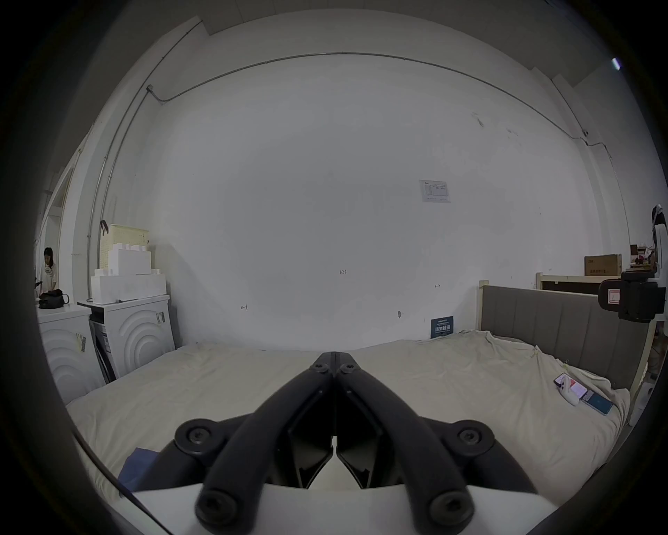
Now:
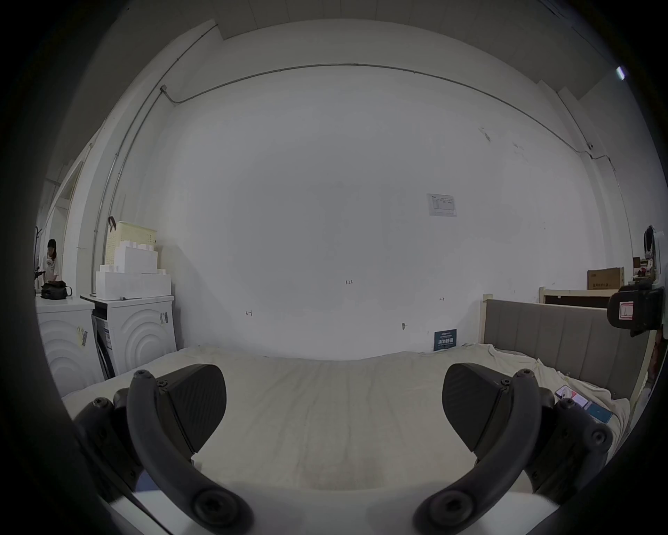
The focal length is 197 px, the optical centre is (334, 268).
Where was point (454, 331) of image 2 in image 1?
[451, 318]
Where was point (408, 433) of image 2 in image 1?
hidden
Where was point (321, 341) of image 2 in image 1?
[317, 332]
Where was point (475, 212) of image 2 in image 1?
[469, 198]
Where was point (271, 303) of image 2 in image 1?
[266, 297]
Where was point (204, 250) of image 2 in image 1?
[196, 247]
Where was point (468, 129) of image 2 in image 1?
[460, 115]
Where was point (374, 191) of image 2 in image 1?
[365, 179]
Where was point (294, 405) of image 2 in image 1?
hidden
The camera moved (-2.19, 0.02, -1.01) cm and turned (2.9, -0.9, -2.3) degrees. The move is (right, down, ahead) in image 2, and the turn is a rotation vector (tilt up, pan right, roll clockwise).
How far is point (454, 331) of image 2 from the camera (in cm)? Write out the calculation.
In image 1: (451, 318)
Lens distortion: too large to triangulate
Depth ≈ 112.8 cm
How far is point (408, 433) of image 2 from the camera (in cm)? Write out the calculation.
In image 1: hidden, so can't triangulate
Depth ≈ 41.9 cm
